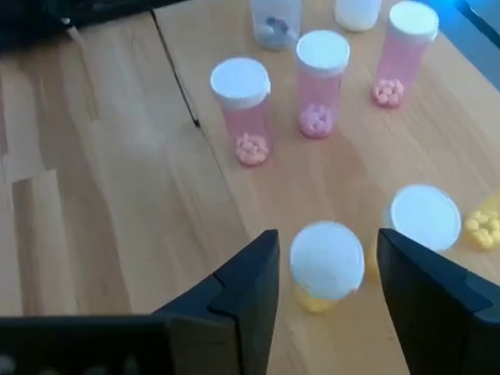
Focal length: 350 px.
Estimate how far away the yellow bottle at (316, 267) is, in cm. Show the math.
Real span ~ 2.6 cm
Edges: (290, 267), (364, 267)
Span in pixels = 364 - 290 = 74 px
Depth = focal length * real span / span in pixels = 350 * 2.6 / 74 = 12.3 cm
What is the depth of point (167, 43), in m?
0.256
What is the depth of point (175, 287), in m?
0.318
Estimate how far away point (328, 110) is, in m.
0.198
